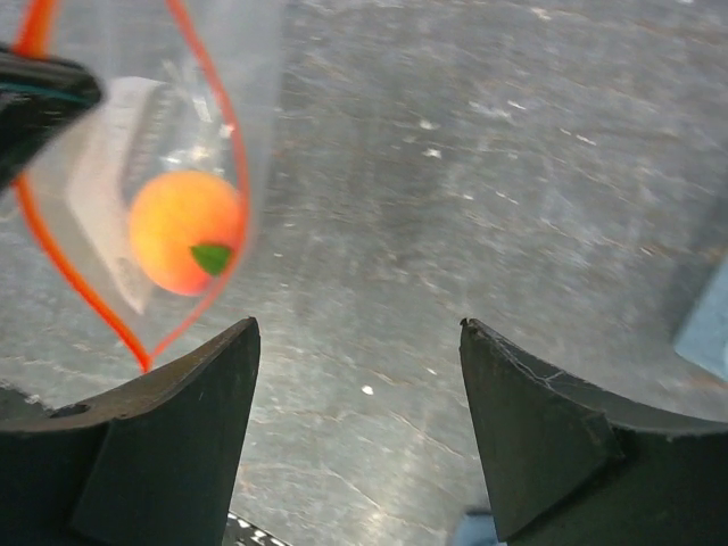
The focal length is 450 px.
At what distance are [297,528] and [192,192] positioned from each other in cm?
28.9

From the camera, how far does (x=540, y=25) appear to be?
14.08 inches

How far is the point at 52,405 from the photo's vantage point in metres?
0.400

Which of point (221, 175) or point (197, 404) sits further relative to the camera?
point (221, 175)

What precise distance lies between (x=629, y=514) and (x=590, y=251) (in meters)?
0.327

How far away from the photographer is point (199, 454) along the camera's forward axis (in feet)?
0.312

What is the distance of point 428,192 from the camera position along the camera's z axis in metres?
0.365

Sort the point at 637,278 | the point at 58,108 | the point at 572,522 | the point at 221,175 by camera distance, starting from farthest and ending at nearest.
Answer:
the point at 221,175 → the point at 637,278 → the point at 58,108 → the point at 572,522

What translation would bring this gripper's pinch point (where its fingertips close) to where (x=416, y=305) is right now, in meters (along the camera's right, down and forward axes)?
(0.045, 0.009, 0.215)

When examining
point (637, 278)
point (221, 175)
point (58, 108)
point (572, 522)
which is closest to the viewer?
point (572, 522)

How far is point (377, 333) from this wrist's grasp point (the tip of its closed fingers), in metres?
0.221

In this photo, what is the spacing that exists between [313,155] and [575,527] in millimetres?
345

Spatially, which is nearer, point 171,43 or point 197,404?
point 197,404

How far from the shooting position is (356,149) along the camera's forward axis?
373mm

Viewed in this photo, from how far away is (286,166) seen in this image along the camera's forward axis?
0.380m

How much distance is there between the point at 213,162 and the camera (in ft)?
1.272

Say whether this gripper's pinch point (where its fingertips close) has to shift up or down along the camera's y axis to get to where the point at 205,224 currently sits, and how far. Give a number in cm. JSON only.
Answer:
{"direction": "up", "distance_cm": 4.5}

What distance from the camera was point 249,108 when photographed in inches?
15.15

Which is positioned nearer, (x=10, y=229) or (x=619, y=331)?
(x=619, y=331)

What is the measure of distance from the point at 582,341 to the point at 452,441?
13.1 centimetres

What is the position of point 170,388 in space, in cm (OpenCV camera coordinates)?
(-3.8, 2.3, 8.7)

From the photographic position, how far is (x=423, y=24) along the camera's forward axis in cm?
36.9

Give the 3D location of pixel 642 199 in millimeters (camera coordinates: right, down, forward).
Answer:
(219, -59, 346)

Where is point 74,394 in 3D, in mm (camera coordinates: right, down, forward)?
(-262, 108, 398)

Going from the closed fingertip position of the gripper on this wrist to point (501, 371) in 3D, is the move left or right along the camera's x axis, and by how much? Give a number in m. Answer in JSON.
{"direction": "right", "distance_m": 0.035}

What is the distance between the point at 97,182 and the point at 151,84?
0.333 ft

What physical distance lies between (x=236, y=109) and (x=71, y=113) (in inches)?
8.92
